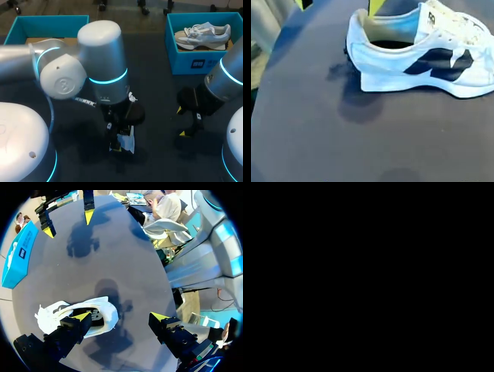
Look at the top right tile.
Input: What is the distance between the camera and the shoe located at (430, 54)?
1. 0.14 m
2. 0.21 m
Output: 2. 0.21 m
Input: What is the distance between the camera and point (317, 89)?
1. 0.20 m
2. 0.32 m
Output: 2. 0.32 m
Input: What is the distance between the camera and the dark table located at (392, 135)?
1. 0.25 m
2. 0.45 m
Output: 1. 0.25 m
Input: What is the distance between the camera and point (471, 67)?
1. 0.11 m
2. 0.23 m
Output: 2. 0.23 m
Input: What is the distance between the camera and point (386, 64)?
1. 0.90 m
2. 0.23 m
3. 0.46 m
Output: 2. 0.23 m
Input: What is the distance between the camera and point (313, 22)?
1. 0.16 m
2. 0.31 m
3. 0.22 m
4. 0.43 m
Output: 4. 0.43 m
